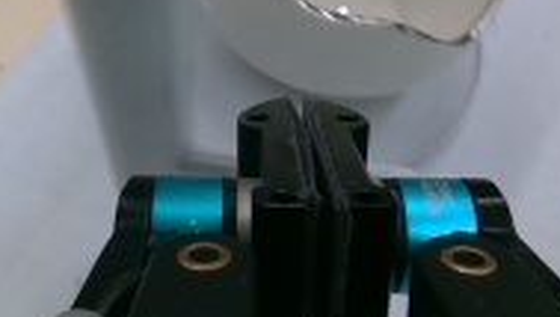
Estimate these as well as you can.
camera-nearest of point column 253, row 282 and point column 309, row 143	point column 253, row 282
range point column 274, row 25 to point column 312, row 66	25 millimetres
point column 13, row 111 vs point column 517, row 309 nearer camera	point column 517, row 309
point column 4, row 185 vs point column 274, row 25 closest	point column 274, row 25
range to point column 312, row 66	246 millimetres
Euclidean distance point column 253, row 282 to point column 13, row 111	250 millimetres
